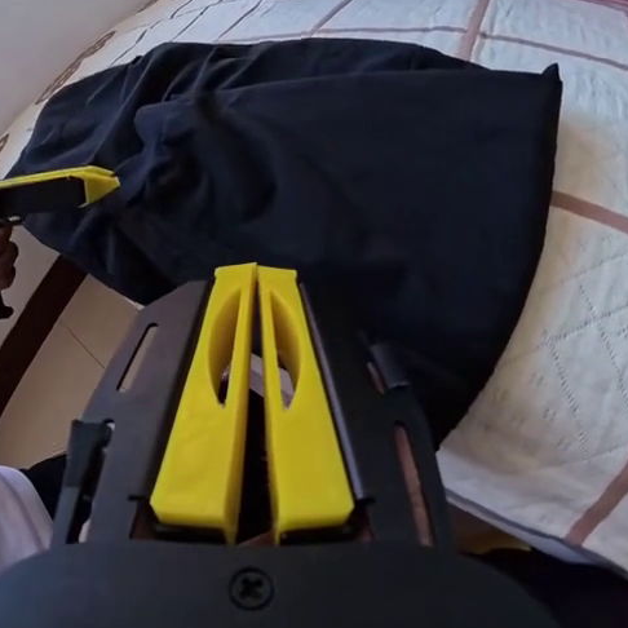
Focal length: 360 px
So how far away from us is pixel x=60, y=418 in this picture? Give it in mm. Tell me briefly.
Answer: About 1097 millimetres from the camera.
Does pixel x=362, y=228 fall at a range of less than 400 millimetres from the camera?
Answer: Yes.
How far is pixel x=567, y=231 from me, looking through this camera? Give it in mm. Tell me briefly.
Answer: Approximately 181 millimetres.
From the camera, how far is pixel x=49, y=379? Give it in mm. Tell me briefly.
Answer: Somewhere near 1194 millimetres.
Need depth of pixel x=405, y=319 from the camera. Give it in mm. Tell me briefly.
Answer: Looks like 190 millimetres.
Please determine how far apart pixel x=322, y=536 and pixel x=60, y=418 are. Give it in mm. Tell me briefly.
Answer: It comes to 1441 millimetres.
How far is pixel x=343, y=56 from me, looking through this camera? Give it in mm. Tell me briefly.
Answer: Around 270 millimetres.
